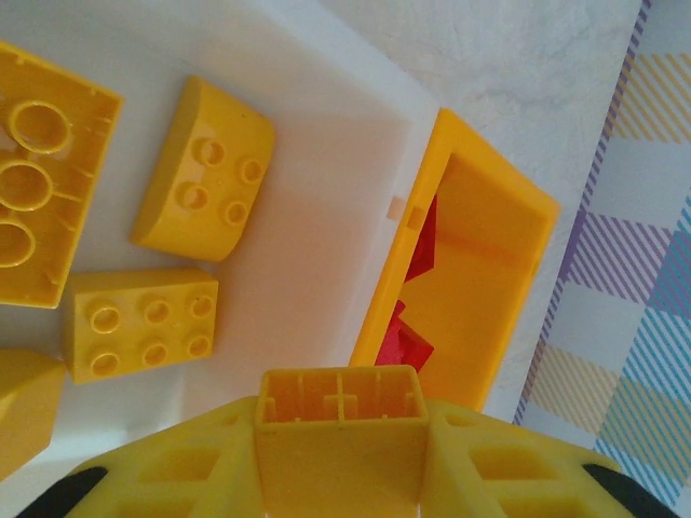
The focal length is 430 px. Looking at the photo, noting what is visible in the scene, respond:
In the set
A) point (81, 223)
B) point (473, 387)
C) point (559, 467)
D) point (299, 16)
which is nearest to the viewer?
point (559, 467)

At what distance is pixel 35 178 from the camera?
11.0 centimetres

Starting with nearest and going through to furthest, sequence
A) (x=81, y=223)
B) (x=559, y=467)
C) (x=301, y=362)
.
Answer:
(x=559, y=467) < (x=81, y=223) < (x=301, y=362)

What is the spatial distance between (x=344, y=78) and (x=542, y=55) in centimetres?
26.8

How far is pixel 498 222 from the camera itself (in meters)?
0.211

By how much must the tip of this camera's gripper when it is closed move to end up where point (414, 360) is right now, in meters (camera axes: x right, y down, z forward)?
(0.041, 0.021, 0.143)

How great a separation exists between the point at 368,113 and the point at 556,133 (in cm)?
30.0

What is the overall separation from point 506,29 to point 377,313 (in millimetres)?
233

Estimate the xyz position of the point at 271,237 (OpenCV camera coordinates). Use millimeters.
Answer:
(-25, -8, 156)

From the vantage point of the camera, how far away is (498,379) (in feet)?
1.455

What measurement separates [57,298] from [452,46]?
0.756 ft

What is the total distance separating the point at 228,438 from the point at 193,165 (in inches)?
3.89

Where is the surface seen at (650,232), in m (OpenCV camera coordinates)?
(0.342, -0.031, 0.461)

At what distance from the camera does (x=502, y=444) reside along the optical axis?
70 mm

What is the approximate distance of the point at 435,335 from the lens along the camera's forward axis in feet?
0.815

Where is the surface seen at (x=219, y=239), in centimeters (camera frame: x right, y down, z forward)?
(-4.4, -0.8, 15.5)

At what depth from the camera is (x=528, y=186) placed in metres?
0.183

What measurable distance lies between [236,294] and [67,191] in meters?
0.069

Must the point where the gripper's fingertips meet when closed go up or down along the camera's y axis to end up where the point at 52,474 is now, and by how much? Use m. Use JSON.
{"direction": "down", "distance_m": 0.047}

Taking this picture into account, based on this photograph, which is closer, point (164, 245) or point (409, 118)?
point (409, 118)

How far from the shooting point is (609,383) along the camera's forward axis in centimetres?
50.3

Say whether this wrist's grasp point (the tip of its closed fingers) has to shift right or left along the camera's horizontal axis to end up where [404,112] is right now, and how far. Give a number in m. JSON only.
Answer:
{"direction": "right", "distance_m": 0.018}

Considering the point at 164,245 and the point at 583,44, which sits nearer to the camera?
the point at 164,245

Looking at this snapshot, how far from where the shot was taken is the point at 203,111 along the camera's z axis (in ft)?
0.461

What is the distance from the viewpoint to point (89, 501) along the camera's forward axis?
0.055m

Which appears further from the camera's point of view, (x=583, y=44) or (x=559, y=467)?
(x=583, y=44)

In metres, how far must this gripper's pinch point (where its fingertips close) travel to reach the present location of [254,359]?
0.070
